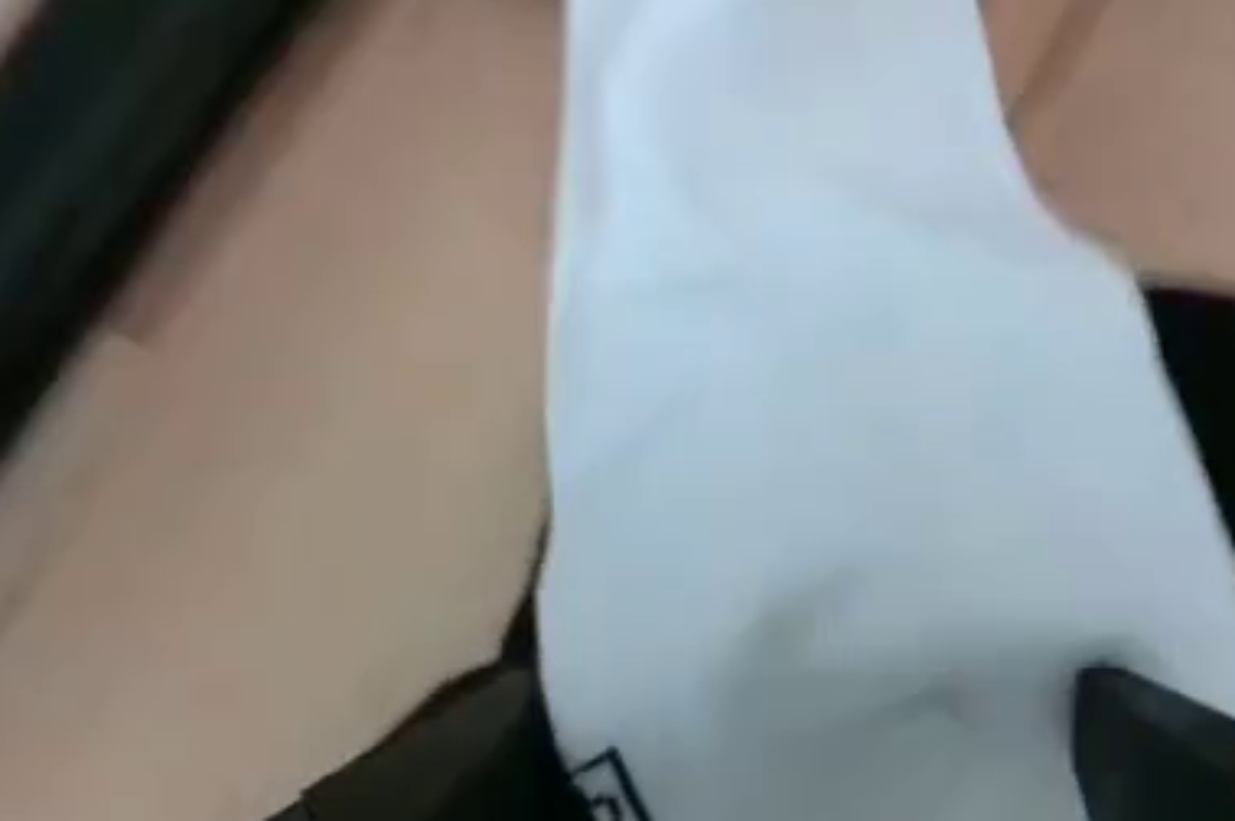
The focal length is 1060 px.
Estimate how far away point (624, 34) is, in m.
0.140
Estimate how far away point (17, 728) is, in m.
0.137
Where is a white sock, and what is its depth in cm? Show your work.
Pixel: (887, 526)
Endpoints: (555, 519), (1217, 519)
Span in the image = 1217 - 555 = 662 px
Physical span ≈ 7.5 cm
Depth = focal length · physical span / span in the image = 1060 · 7.5 / 662 = 12.0 cm
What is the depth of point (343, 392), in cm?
14.5
